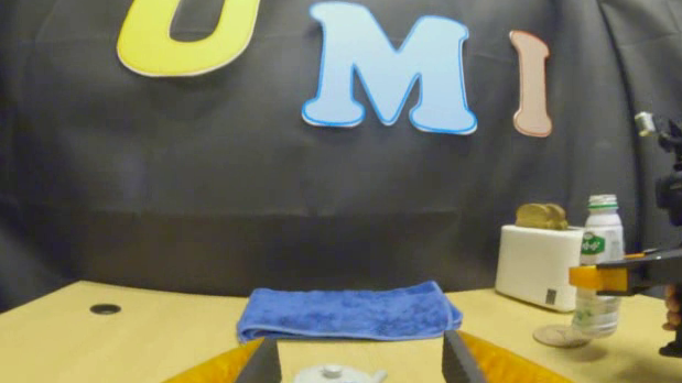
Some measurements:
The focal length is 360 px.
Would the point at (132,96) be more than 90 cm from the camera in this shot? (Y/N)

N

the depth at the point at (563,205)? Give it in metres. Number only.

0.78

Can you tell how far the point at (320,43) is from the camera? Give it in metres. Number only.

0.67

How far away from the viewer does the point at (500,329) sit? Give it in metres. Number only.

0.49

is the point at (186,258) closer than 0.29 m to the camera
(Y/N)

N

